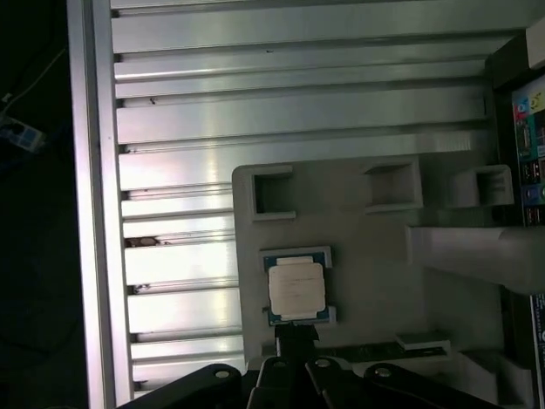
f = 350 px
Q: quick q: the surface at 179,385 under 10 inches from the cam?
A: yes
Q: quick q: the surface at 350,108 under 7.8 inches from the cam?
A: no
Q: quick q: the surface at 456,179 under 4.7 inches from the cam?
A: no
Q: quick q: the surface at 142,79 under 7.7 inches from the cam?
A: no
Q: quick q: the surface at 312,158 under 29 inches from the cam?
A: yes
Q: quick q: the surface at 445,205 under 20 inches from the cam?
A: yes
